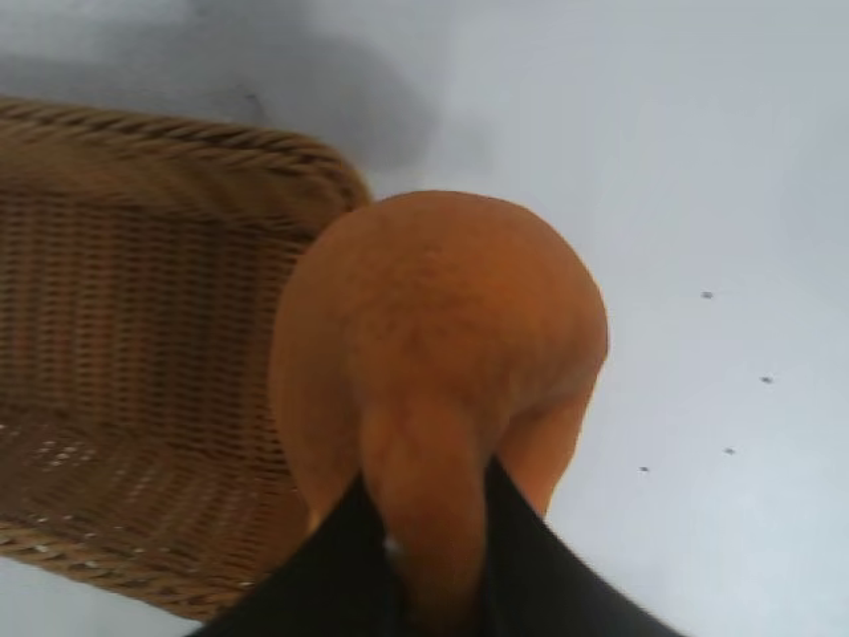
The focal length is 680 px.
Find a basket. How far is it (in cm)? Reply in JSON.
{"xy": [154, 232], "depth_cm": 33.7}
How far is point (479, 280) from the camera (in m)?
0.118
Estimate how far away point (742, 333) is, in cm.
29.9
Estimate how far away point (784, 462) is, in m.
0.298
